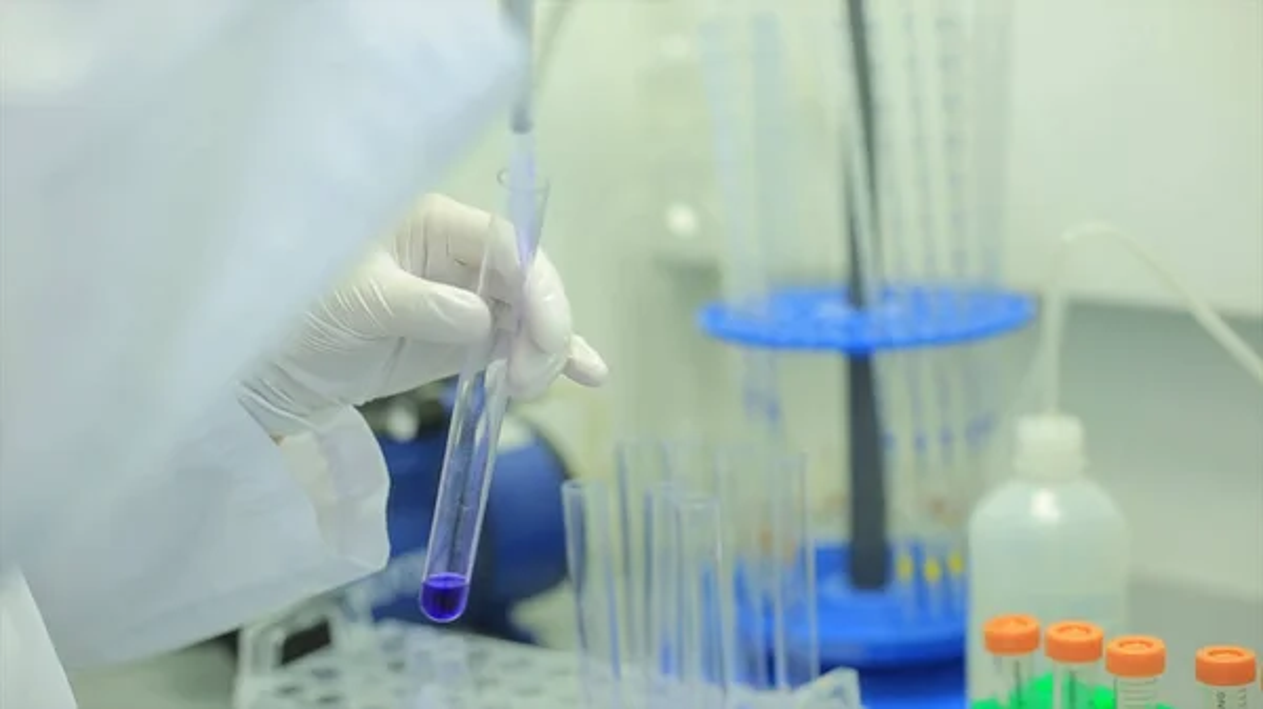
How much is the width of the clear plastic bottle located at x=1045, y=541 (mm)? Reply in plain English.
Probably around 79 mm.
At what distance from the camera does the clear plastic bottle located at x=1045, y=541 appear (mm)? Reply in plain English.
Approximately 1168 mm.
